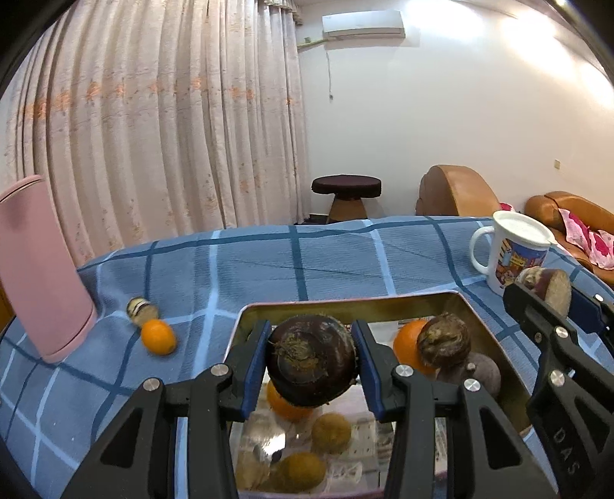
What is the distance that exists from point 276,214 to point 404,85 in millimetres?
1811

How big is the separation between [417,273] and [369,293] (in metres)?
0.074

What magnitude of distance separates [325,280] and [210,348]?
0.150m

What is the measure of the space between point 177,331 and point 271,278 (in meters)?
0.127

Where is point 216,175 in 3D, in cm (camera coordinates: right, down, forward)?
(-57.5, -55.1, 130.9)

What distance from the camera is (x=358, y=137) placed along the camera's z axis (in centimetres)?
213.0

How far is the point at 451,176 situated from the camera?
1.074 m

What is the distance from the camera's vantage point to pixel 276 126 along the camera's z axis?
5.867ft

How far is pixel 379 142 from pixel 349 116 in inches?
16.47

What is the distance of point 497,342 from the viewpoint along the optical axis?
5.03 inches

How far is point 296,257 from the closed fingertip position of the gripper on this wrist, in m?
0.164

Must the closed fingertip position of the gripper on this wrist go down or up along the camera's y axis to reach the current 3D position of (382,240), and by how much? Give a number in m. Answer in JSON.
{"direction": "up", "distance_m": 0.066}

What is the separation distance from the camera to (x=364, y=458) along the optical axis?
0.366 ft

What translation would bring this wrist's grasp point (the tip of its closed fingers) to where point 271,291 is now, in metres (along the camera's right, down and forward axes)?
(-0.043, -0.004, 0.137)

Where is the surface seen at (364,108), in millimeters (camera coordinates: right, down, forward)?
(556, -1567, 1940)

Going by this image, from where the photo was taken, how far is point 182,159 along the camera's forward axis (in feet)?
3.482

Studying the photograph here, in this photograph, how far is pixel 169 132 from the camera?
0.917 m

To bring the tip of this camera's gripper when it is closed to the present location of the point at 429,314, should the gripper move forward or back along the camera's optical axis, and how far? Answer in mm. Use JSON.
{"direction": "forward", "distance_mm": 79}

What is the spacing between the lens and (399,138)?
197.7 cm

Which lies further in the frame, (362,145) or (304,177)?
(304,177)

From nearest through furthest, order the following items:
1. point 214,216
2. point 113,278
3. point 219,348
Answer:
point 219,348
point 113,278
point 214,216

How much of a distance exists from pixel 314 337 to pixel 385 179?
2.473 metres

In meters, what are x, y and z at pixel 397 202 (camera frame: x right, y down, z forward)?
(0.935, -0.655, 2.325)

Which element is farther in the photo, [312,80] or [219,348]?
[312,80]

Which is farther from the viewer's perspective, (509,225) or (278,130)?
(278,130)

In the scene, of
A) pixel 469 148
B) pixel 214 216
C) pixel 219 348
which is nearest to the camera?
pixel 219 348

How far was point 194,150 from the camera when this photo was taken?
1.072 metres
